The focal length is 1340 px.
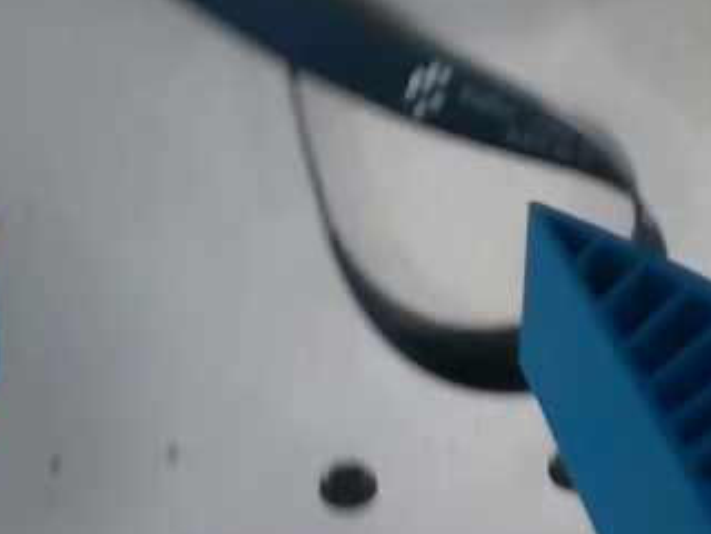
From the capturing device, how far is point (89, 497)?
1.355 feet

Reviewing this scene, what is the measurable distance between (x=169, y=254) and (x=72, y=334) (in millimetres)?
39

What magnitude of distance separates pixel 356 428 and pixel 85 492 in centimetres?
8.6

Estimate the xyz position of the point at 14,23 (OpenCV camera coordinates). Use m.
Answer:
(-0.090, -0.064, 0.347)

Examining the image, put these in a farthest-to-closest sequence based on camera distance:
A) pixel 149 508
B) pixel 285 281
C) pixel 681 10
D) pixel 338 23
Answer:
1. pixel 149 508
2. pixel 285 281
3. pixel 681 10
4. pixel 338 23

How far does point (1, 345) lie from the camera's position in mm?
388

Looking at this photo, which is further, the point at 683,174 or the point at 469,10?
the point at 683,174

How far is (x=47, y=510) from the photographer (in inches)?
16.30

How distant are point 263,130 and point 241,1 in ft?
0.144

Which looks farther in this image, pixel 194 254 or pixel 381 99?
pixel 194 254

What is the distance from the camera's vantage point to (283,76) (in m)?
0.359

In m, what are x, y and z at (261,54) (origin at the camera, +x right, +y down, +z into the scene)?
(-0.025, -0.057, 0.356)

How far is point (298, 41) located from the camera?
0.338m

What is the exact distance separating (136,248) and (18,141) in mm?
45

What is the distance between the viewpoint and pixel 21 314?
38.4 centimetres

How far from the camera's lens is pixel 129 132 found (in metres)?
0.363

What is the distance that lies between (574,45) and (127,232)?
0.133 metres

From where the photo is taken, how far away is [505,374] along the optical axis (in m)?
0.392

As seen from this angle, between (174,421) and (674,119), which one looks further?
(174,421)

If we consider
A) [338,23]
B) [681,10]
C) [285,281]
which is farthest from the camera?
[285,281]

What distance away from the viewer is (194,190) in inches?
14.63

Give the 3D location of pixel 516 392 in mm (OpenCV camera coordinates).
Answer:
(45, 35, 385)
